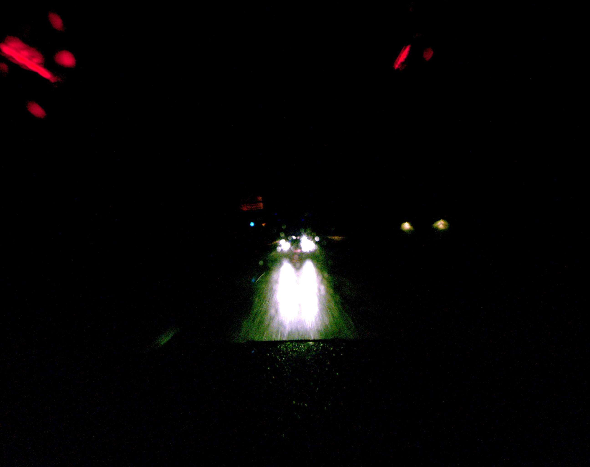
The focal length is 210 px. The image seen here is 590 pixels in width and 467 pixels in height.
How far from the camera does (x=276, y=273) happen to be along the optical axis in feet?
29.7

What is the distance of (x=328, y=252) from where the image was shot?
58.2ft

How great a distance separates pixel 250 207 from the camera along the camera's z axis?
55.0 ft

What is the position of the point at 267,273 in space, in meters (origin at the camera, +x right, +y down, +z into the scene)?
(-1.24, 1.65, 9.00)

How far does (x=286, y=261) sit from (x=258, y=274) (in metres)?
4.40

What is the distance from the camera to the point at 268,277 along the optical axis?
26.5 feet

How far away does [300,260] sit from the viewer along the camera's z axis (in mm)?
12867

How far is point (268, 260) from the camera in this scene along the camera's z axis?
13519mm

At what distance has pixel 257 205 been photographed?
16762 mm

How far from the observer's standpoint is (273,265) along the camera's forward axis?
37.1ft

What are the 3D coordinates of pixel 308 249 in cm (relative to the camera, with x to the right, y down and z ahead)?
(84, 96, 1463)

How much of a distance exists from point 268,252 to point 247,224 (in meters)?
36.1

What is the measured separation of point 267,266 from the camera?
1118 centimetres

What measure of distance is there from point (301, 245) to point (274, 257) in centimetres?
294

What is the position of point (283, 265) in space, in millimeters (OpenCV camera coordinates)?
(-713, 1602, 11236)

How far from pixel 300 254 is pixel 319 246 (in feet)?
34.0
